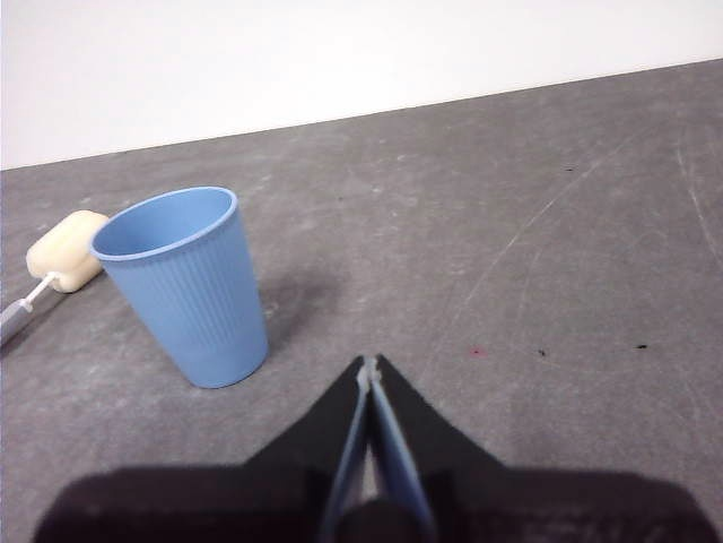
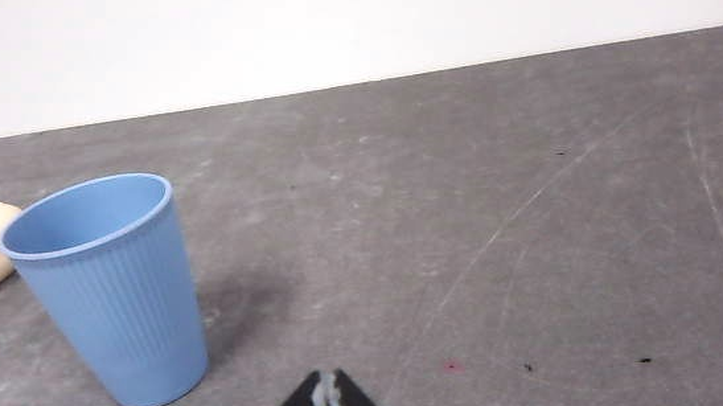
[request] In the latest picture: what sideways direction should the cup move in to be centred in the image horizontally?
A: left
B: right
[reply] B
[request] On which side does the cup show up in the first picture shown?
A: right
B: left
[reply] B
